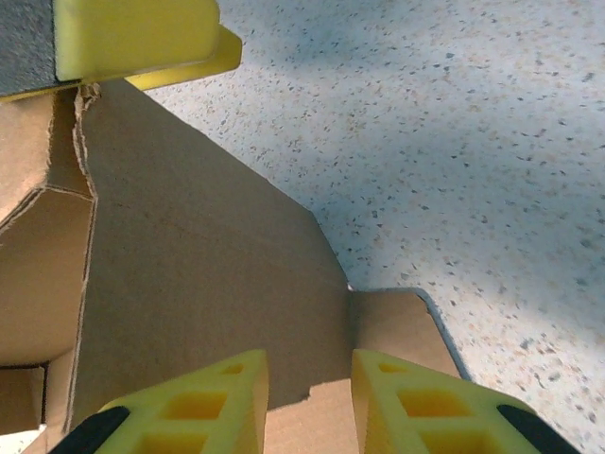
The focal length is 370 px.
Prompt: Vertical offset of the brown corrugated-cardboard paper box at x=156, y=260 w.r.t. gripper axis, end-effector frame. In metres, please. Count down as positive.
Response: -0.025

Prompt: From the camera, how far is the brown corrugated-cardboard paper box at x=156, y=260, in metres?
Response: 0.091

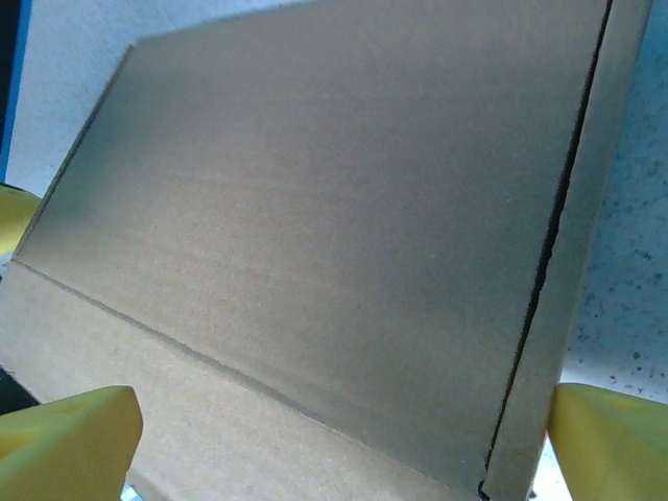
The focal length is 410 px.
Prompt: Vertical offset of the brown corrugated-cardboard paper box at x=309, y=232 w.r.t. gripper axis, end-effector frame. In metres, please. Count down as positive.
Response: -0.010

Prompt: From the camera, how far is the brown corrugated-cardboard paper box at x=309, y=232, in metres?
Response: 0.158

